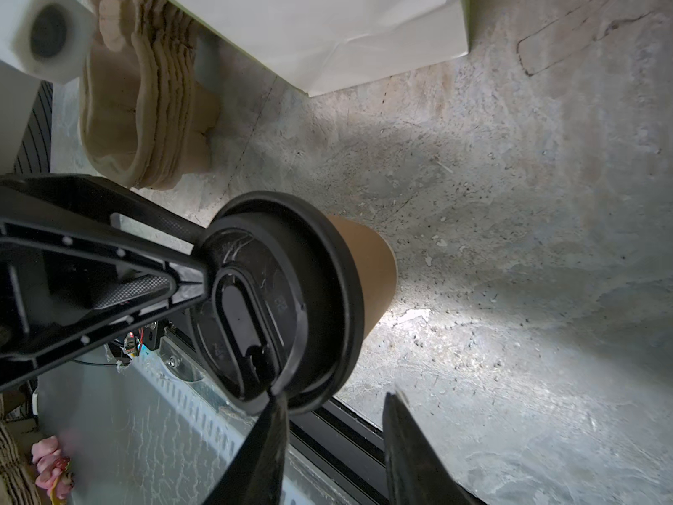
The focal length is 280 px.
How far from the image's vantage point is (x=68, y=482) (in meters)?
0.500

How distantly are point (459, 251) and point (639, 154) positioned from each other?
3.41 inches

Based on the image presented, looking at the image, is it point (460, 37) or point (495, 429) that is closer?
point (460, 37)

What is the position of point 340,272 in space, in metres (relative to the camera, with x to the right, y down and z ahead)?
(0.001, 0.006, 0.101)

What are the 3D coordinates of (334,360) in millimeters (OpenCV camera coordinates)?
(-1, 37, 105)

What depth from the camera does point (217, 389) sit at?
0.287 metres

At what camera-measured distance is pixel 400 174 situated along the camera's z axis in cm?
18.3

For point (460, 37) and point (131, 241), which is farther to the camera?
point (460, 37)

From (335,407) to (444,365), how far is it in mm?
91

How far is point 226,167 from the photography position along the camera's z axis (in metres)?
0.261

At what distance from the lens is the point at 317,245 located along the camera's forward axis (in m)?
0.105

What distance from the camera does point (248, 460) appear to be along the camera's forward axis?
0.065 meters

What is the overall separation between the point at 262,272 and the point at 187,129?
0.567 ft

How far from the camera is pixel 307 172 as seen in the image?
218 millimetres

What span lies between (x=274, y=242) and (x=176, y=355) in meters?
0.292

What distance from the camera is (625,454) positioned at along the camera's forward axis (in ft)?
0.461

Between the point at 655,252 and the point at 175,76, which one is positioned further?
the point at 175,76

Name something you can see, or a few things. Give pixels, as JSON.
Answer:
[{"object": "cup", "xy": [373, 270]}]
